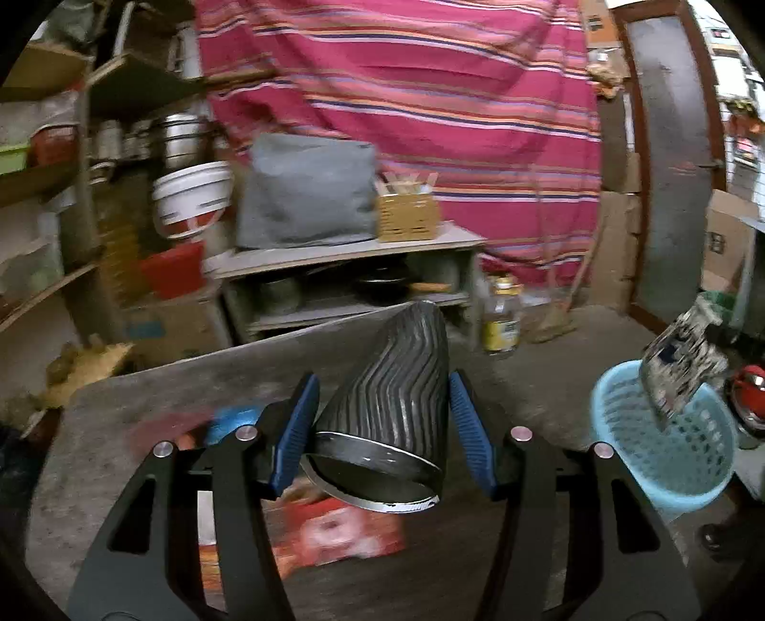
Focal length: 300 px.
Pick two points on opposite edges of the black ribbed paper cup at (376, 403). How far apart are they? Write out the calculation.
Actual span ≈ 4.5 cm
Endpoints: (329, 400), (449, 410)
Span in pixels = √((449 − 329)² + (410 − 400)²) = 120 px
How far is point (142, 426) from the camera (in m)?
0.284
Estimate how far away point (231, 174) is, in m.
0.897
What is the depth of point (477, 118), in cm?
101.7
